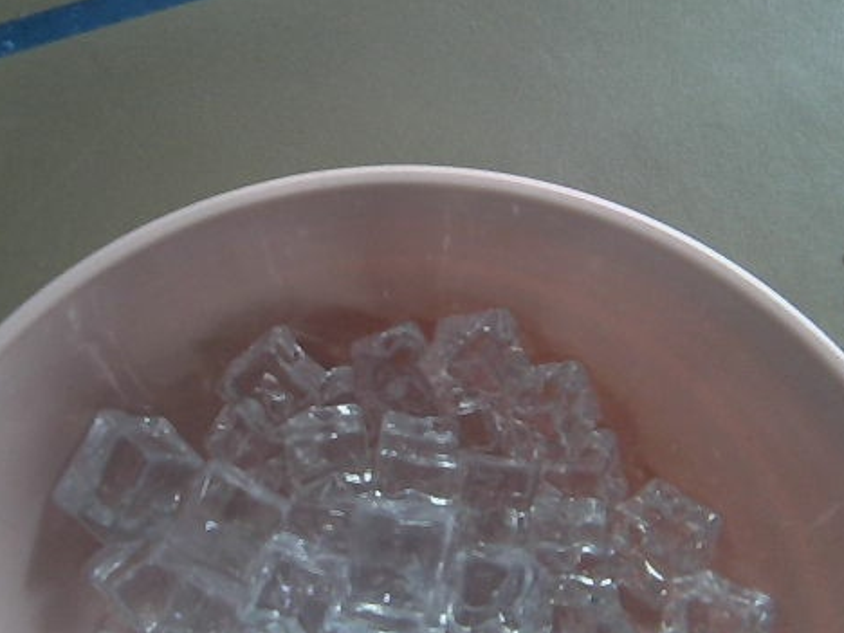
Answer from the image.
Is the ice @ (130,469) closer to the image's left edge than to its right edge? -> yes
If this photo were rotated 180 degrees, would the ice end up right of centre? -> yes
